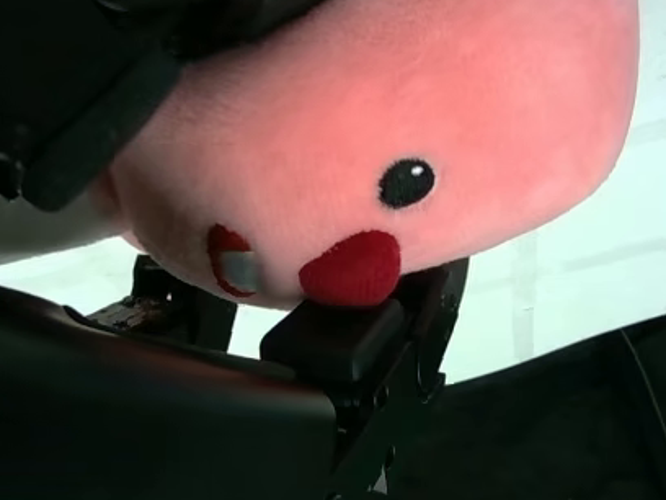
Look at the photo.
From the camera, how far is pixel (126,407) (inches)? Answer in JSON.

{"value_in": 2.7}

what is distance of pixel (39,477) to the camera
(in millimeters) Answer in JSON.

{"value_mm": 64}

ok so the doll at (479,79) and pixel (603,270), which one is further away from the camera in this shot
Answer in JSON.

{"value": "pixel (603,270)"}

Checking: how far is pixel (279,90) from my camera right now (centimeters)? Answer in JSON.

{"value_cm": 9.2}

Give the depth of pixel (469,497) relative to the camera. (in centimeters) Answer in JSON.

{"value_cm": 71.9}

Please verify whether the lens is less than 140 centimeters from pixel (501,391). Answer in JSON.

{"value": true}

